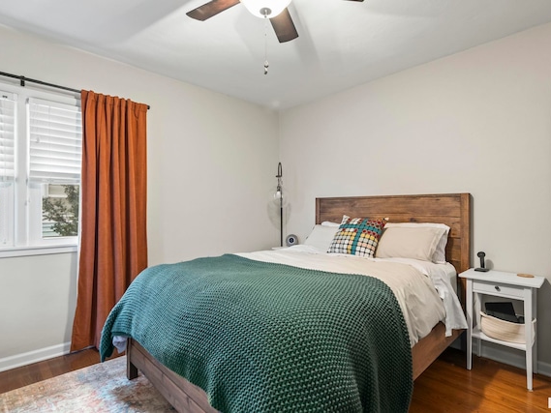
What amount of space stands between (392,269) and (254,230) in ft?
7.42

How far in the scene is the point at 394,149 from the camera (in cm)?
303

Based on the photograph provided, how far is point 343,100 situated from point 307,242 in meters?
1.69

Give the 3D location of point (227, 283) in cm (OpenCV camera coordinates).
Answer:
(-25, 40, 156)

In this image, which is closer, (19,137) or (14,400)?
(14,400)

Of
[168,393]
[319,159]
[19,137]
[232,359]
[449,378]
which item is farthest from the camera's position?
[319,159]

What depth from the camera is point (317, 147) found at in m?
3.78

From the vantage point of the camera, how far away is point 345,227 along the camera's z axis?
286 centimetres

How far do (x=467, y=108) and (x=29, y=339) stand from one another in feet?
13.2

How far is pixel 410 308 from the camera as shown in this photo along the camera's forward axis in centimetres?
168

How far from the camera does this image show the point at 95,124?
2651mm

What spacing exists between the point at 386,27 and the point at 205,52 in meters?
1.50

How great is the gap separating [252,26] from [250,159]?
6.02 feet

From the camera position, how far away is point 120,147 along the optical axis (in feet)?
9.07

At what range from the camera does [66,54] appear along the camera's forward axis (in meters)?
2.62

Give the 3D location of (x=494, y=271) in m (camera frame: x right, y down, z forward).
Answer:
(1.73, 0.51, 2.34)

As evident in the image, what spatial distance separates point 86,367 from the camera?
234 cm

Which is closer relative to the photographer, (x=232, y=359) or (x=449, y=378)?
(x=232, y=359)

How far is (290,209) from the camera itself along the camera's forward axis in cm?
413

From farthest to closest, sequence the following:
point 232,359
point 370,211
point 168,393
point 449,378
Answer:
point 370,211 > point 449,378 > point 168,393 > point 232,359

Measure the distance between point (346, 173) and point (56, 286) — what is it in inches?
116

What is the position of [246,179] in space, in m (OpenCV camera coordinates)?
(-0.37, -0.35, 3.92)

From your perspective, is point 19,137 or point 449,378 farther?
point 19,137
